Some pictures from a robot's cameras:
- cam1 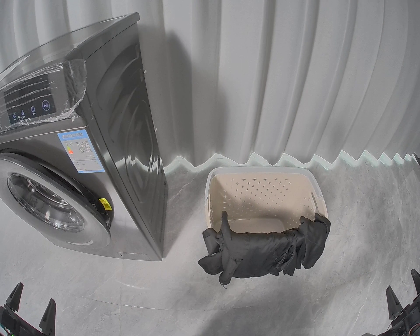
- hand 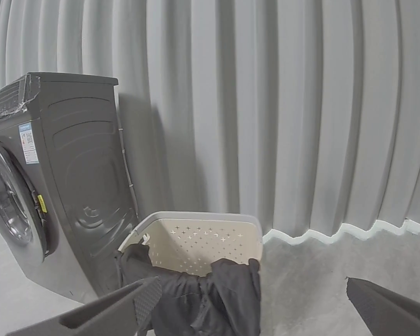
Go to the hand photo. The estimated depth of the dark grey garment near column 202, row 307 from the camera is 408 millimetres.
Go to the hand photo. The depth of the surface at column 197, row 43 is 854 millimetres.
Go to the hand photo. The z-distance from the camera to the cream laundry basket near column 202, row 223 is 680 millimetres.
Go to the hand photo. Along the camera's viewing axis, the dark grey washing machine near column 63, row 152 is 565 millimetres out.
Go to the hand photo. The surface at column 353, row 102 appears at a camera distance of 728 millimetres.
